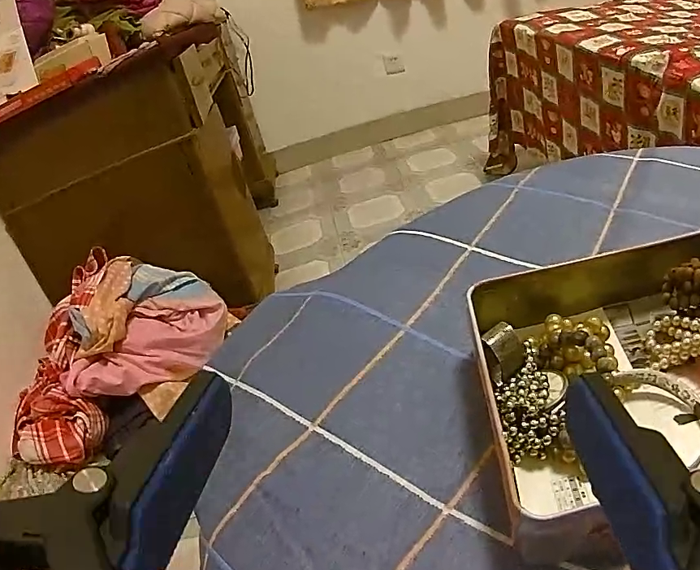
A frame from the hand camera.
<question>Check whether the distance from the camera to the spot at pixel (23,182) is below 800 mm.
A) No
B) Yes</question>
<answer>A</answer>
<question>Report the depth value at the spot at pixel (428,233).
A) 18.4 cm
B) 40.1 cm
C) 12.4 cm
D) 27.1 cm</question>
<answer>B</answer>
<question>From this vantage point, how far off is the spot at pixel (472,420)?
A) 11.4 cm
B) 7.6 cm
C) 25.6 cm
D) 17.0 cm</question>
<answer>C</answer>
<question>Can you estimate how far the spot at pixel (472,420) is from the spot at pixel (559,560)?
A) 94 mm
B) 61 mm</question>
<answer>A</answer>
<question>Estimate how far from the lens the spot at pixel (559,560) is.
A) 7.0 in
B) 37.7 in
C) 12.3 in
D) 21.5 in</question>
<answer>A</answer>
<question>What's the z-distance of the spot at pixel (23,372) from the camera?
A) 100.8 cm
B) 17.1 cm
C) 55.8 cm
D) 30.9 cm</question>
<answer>A</answer>
